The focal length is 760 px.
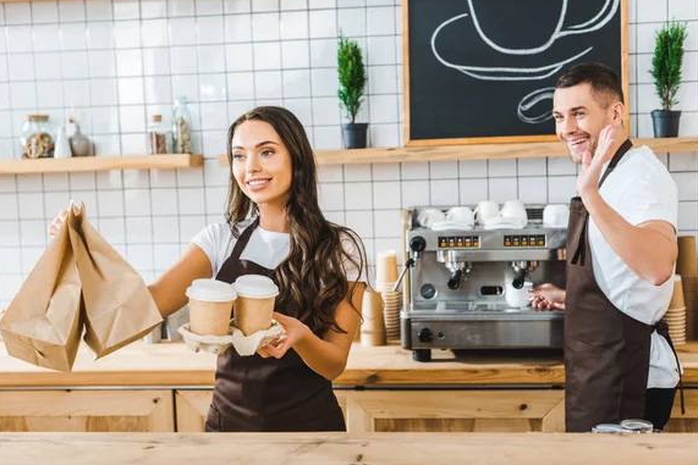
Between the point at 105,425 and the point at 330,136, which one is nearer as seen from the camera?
the point at 105,425

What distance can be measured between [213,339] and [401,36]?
73.3 inches

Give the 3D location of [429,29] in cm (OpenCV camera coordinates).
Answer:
(30, -76, 286)

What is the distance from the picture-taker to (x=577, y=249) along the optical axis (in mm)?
2129

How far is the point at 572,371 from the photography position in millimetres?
2182

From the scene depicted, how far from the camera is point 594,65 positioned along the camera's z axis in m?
2.13

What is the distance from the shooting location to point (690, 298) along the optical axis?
2714 mm

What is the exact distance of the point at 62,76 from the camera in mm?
3034

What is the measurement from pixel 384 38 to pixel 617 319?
4.65ft

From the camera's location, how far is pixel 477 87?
287 centimetres

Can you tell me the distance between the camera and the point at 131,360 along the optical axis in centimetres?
253

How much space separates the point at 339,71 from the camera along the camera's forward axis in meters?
2.81

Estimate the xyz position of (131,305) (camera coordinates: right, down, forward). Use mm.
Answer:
(-396, 133, 1388)

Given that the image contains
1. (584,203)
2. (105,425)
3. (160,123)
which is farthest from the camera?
(160,123)

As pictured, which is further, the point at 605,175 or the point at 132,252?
the point at 132,252

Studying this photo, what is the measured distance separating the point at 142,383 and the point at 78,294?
1167mm

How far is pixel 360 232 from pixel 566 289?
98 cm

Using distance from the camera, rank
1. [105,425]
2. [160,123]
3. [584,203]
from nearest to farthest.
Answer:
[584,203]
[105,425]
[160,123]

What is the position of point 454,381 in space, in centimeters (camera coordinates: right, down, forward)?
(33, 46, 237)

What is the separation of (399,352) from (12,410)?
1.28m

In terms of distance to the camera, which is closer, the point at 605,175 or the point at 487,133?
the point at 605,175

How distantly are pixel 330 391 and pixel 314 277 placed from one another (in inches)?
12.8

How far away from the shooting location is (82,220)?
1426 millimetres
